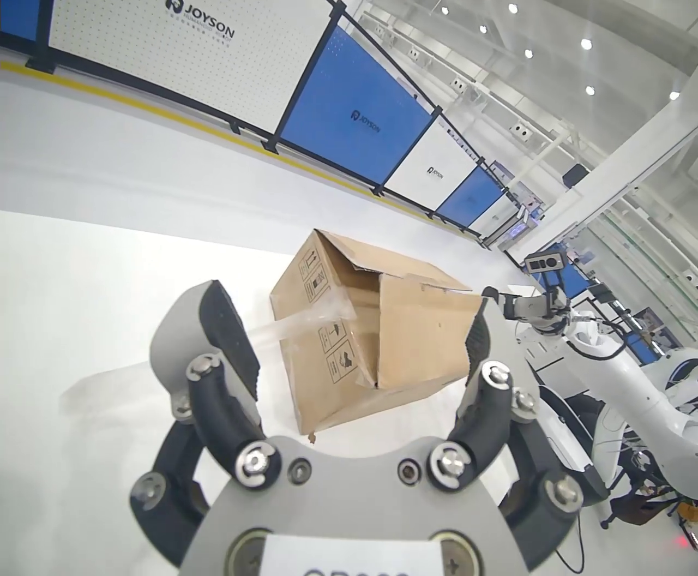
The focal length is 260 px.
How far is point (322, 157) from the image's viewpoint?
263.9cm

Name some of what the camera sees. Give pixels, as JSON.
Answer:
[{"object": "box", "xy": [376, 339]}, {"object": "clear tape strip", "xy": [305, 322]}]

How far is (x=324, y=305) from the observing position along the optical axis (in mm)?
330

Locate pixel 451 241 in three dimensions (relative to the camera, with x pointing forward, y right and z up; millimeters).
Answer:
(4327, 1598, 776)

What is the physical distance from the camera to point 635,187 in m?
4.601

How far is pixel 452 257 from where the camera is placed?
3817mm

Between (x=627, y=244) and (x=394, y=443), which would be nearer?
(x=394, y=443)

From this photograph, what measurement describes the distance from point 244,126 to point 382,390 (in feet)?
8.230

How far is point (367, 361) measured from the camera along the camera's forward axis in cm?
27.5

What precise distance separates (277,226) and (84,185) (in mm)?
929

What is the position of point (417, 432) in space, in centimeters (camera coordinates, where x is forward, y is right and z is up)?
(46.8, 11.4, -26.3)

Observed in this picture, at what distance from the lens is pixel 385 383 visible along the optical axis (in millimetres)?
266

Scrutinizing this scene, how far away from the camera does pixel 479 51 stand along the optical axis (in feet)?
19.439

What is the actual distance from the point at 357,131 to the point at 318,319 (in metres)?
2.761

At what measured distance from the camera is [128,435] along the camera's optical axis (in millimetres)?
245

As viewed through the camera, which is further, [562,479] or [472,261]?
[472,261]

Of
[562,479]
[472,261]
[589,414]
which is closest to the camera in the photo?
[562,479]

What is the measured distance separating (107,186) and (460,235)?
16.895 feet
